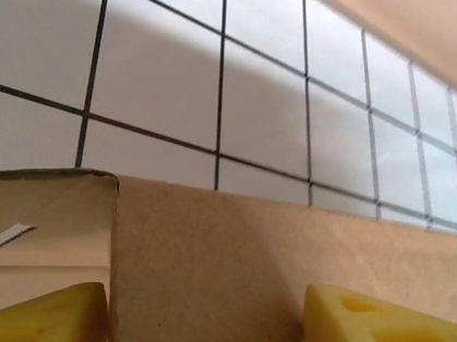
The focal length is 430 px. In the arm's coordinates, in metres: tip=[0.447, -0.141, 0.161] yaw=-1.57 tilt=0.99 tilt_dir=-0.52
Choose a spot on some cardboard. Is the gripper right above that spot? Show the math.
Cardboard: pixel (212, 270)
Where the gripper would land: (205, 304)
Offset right in the picture ≈ -0.004 m
Offset up in the picture ≈ 0.006 m
Picture right, in the arm's axes = (cos(yaw), sin(yaw)) = (cos(-1.57), sin(-1.57)) = (0.001, -1.000)
Picture up, in the arm's axes = (-sin(yaw), cos(yaw)) = (1.000, 0.001)
Move = offset right × picture right + offset up × picture up = -0.004 × (0.001, -1.000) + 0.006 × (1.000, 0.001) = (0.006, 0.004) m
New position = tip + move = (0.447, -0.141) + (0.006, 0.004) = (0.453, -0.137) m
Length of the move = √(0.006² + 0.004²) = 0.007 m
Lined up (within 0.02 m)? 0.007 < 0.02, so yes
